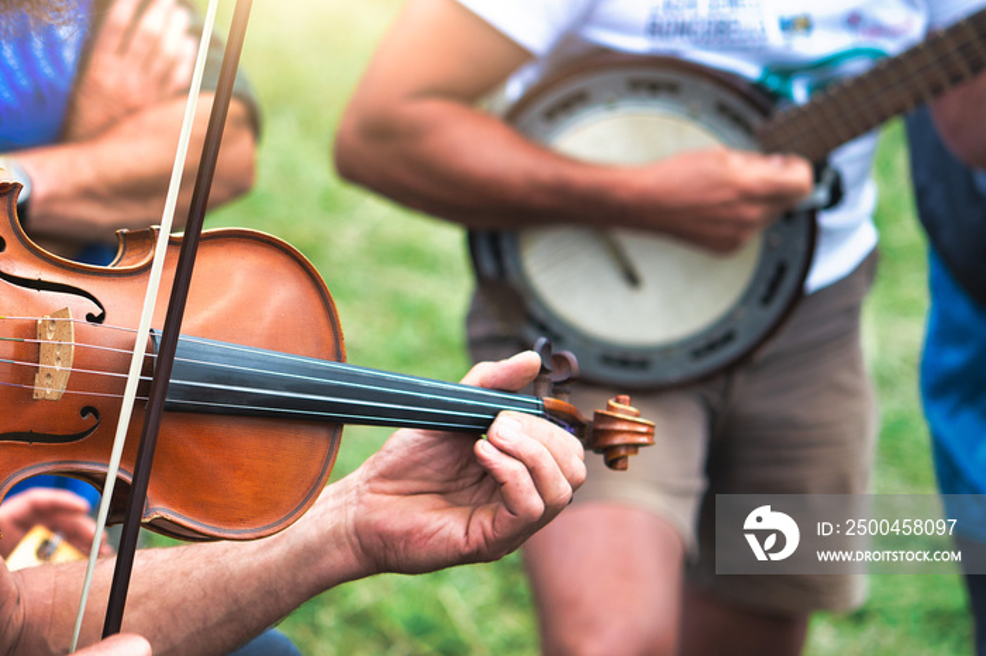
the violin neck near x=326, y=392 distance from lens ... 0.816 m
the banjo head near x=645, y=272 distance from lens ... 1.210 m
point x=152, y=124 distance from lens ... 1.140 m
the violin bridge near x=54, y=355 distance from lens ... 0.767 m
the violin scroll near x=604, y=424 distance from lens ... 0.889 m
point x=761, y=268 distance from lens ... 1.195 m
